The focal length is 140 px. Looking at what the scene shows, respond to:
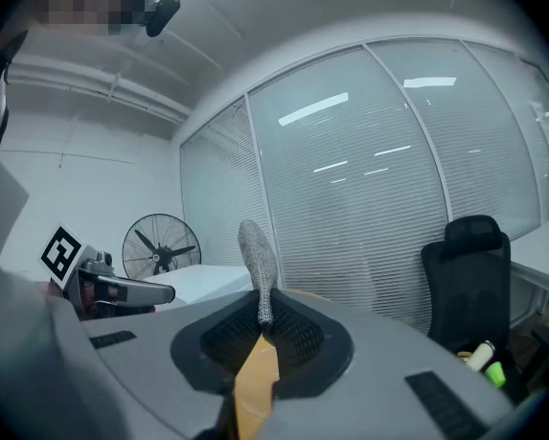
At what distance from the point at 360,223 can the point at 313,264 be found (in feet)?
1.209

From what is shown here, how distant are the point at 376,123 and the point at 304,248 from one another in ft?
2.880

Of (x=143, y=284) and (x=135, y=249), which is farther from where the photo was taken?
(x=135, y=249)

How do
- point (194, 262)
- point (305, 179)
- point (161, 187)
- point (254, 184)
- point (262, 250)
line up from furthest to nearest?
point (161, 187) → point (194, 262) → point (254, 184) → point (305, 179) → point (262, 250)

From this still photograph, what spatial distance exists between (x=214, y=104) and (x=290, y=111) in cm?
91.6

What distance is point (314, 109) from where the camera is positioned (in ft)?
2.644

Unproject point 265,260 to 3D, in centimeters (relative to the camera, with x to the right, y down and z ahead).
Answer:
(-0.7, 3.4, 11.8)

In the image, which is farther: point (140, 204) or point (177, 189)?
point (177, 189)

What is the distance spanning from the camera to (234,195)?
1123 mm

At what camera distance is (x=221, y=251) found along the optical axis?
1216 mm

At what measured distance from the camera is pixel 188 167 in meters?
1.409

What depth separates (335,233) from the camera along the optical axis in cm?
81.1

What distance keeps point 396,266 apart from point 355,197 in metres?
0.442

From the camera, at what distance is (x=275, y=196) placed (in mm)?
968

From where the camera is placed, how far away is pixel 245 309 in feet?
0.250

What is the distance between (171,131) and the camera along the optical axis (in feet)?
5.082

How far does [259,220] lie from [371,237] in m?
0.719

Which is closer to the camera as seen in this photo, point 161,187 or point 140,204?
point 140,204

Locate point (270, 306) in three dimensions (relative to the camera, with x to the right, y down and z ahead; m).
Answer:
(-0.002, 0.060, 0.092)

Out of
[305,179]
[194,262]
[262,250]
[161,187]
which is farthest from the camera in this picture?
[161,187]

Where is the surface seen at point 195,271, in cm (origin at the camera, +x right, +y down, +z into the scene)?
(-33.9, 22.7, 55.9)

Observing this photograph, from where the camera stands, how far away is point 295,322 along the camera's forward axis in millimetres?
69

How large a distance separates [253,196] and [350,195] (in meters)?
0.644
